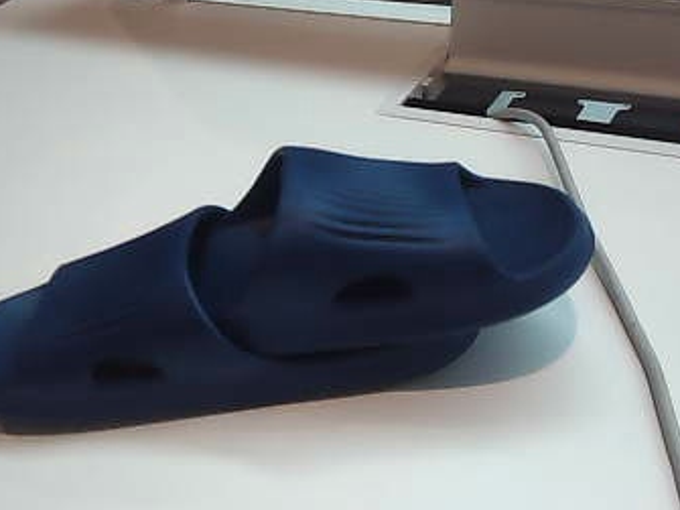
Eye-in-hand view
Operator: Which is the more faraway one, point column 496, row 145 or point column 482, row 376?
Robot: That's point column 496, row 145.
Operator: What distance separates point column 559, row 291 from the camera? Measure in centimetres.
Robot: Around 42.4 cm.
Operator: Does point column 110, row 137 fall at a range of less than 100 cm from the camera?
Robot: Yes
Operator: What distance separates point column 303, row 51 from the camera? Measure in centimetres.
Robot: It's roughly 82.0 cm from the lens.
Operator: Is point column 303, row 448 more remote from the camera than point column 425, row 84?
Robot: No
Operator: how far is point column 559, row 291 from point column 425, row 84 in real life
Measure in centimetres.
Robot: Around 35.2 cm, point to point.
